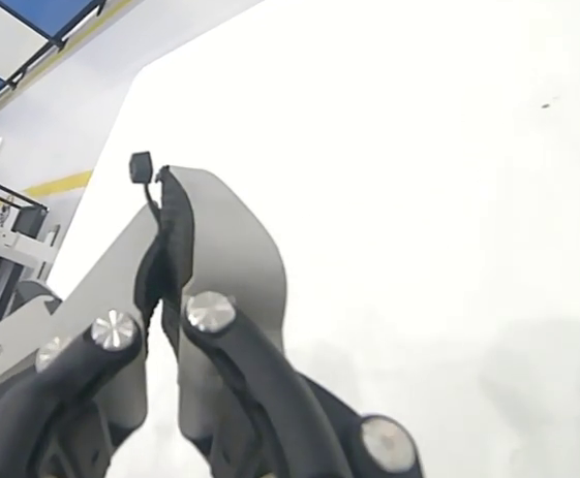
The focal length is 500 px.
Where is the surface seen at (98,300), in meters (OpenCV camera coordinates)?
(-0.039, 0.012, 0.090)

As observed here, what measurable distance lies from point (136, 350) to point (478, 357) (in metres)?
0.22

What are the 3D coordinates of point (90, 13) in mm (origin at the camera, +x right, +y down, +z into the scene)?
(-1464, -1705, 3137)

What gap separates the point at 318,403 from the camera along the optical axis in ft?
0.26

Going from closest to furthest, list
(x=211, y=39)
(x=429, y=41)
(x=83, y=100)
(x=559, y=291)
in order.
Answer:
1. (x=559, y=291)
2. (x=429, y=41)
3. (x=211, y=39)
4. (x=83, y=100)

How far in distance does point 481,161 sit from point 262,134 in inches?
7.73

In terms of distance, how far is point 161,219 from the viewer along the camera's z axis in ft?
0.37

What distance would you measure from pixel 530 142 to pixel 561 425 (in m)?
0.14

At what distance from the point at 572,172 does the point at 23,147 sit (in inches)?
138.61

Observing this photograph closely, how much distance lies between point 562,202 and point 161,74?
0.53 m

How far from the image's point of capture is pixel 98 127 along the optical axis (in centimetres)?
229.9

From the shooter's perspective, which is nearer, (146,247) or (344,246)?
(146,247)

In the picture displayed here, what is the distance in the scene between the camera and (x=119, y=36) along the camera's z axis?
262.2cm

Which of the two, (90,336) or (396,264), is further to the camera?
(396,264)

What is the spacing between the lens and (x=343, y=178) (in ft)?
1.18

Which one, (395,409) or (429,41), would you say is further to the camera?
(429,41)

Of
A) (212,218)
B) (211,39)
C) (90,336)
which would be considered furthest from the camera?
(211,39)

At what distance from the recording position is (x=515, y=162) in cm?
29.1

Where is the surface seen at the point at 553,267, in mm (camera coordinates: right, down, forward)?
(119, 11, 261)

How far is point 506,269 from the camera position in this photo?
0.27m

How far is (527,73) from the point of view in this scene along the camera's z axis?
1.007ft

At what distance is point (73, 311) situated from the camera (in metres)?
0.09

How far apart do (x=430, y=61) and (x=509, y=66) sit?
53 millimetres
